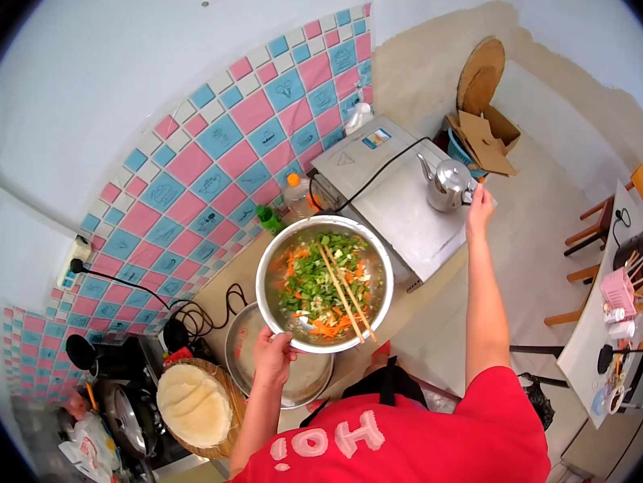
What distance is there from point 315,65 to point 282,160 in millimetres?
313

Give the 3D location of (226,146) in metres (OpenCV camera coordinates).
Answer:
(-0.238, -0.236, 0.549)

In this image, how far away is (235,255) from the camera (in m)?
0.93

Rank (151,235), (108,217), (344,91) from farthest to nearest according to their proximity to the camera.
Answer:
(344,91) > (151,235) > (108,217)

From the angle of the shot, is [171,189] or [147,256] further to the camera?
[147,256]

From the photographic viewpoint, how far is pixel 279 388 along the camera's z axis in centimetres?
37.2

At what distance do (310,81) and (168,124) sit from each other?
14.57 inches

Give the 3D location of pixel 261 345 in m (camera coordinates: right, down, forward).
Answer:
(-0.108, 0.183, 0.403)

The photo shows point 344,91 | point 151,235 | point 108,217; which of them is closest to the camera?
point 108,217

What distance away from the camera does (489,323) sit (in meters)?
0.32

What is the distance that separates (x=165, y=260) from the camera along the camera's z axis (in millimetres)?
672

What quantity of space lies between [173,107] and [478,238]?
25.96 inches

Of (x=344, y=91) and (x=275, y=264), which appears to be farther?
(x=344, y=91)

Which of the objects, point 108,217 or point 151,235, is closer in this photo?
point 108,217

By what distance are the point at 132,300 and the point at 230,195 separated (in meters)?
0.53

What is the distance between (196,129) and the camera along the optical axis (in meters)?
0.45

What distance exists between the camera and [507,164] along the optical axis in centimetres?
109.1

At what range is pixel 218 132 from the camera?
503 mm

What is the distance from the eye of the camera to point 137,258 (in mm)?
568

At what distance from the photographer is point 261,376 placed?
0.37 m

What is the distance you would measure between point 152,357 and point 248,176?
829 mm

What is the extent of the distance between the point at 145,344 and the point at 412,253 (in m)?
1.04

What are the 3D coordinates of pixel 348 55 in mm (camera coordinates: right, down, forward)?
(69, -529, 551)
